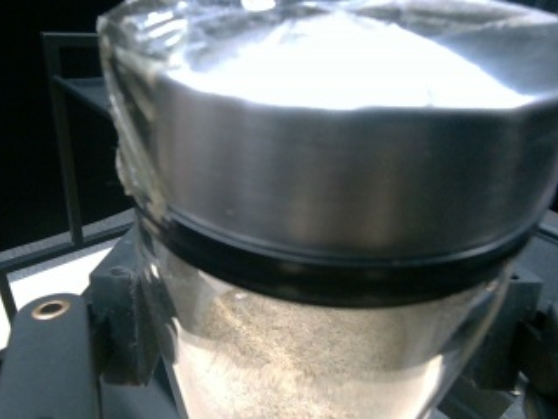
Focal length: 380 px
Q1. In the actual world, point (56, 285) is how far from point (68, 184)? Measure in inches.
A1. about 9.1 inches

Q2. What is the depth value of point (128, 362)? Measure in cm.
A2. about 7.4 centimetres

